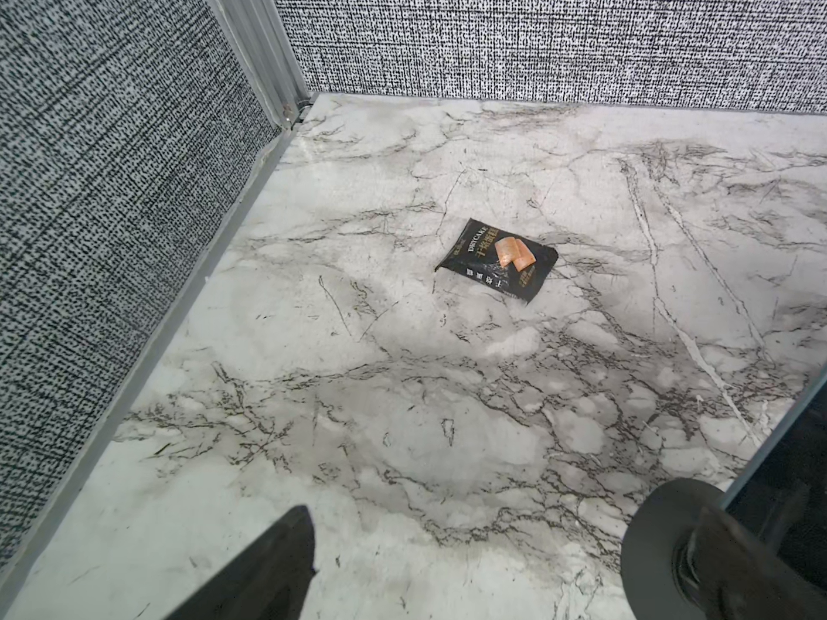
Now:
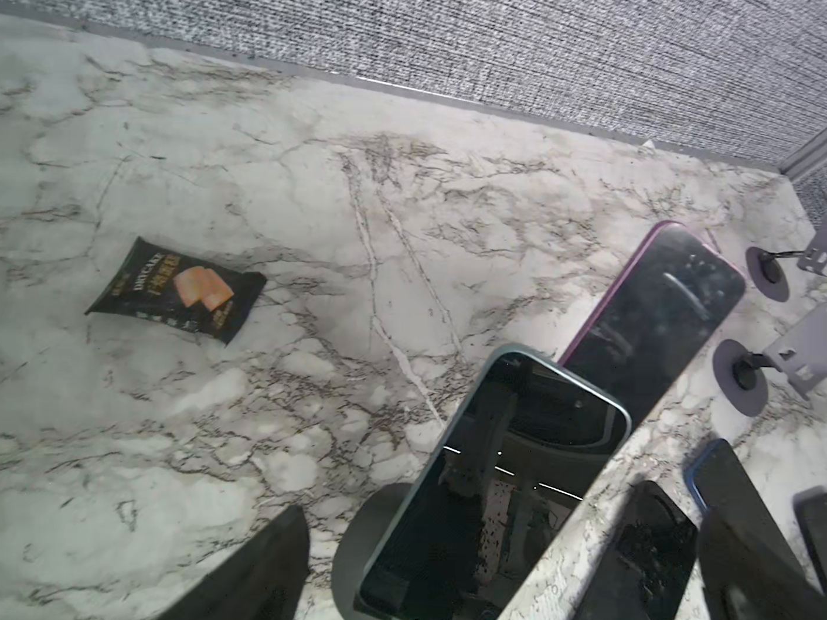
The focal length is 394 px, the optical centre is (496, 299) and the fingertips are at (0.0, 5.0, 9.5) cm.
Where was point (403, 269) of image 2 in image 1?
[685, 257]
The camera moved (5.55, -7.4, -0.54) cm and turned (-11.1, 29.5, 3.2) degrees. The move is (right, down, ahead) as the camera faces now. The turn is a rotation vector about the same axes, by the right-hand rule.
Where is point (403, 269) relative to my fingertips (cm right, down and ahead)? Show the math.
In image 1: (685, 257)
Lens distortion: small
With the camera's turn undone = (685, 257) rotated by (11.1, -29.5, -3.2) degrees = (467, 179)
Disparity in y = 179 - 269 = -90 px
Pixels from centre = 179 - 299 = -120 px
Depth = (focal length * move down - pixels from centre * move ahead) / disparity = (394 * (-7.4) - (-120) * (-0.54)) / (-90) = (-2915.6 - 64.8) / (-90) = -2980.4 / (-90) = 33.1 cm
Right of the camera = (x - centre x) * depth / focal length = (403 - 496) * 33.1 / 394 = -7.8 cm
Down from the camera = (y - centre y) * depth / focal length = (269 - 299) * 33.1 / 394 = -2.5 cm
From the fingertips = (right, down, depth) - fingertips = (-7.8, -2.5, 33.1) - (0.0, 5.0, 9.5) = (-7.8, -7.5, 23.6) cm
Between the fingers? no
